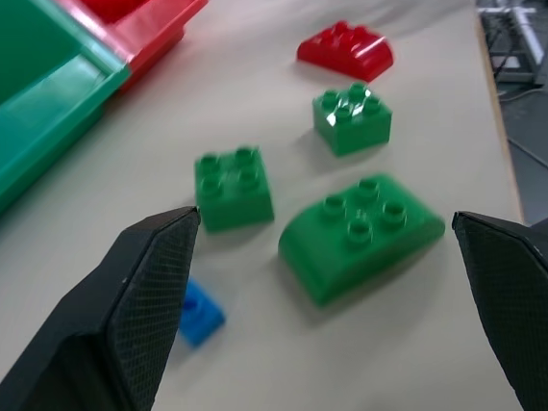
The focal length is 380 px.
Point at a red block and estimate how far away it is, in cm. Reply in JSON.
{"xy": [355, 52], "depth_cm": 23.9}
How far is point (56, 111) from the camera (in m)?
0.193
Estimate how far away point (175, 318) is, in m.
0.084
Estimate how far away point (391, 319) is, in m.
0.129
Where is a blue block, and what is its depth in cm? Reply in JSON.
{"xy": [203, 318], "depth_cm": 13.1}
